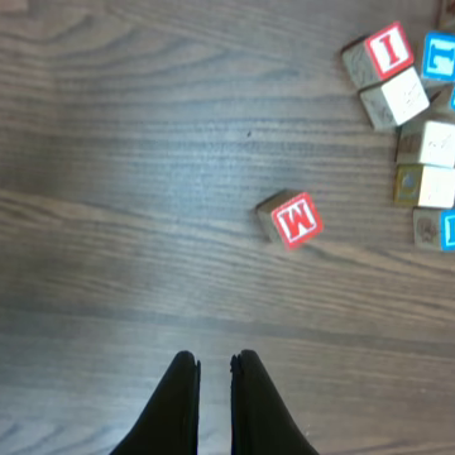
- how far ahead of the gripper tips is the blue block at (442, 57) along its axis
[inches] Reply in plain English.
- The axial distance from the jaws to the blue block at (442, 57) is 9.4 inches.
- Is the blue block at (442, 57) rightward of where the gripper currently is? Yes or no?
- Yes.
